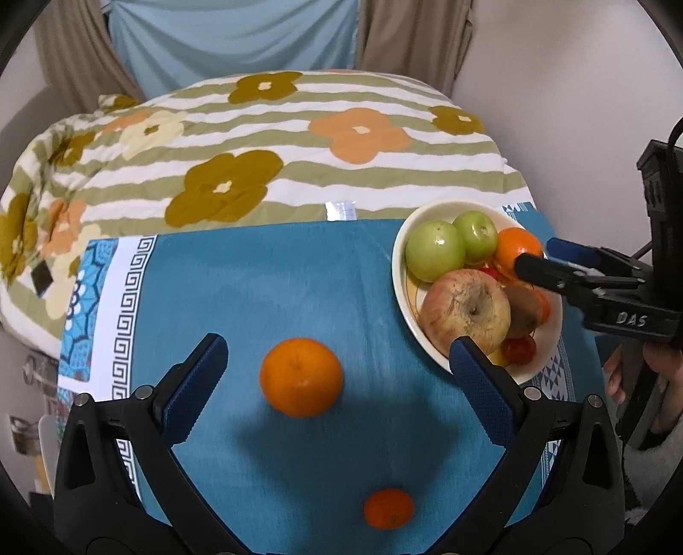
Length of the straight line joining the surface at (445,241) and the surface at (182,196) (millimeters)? 583
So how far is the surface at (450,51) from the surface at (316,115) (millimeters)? 876
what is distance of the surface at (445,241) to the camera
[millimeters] 205
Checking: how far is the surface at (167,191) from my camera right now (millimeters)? 540
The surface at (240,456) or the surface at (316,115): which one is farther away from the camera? surface at (316,115)
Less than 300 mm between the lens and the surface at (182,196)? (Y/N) N
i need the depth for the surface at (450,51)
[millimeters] 897
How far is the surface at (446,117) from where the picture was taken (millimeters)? 778
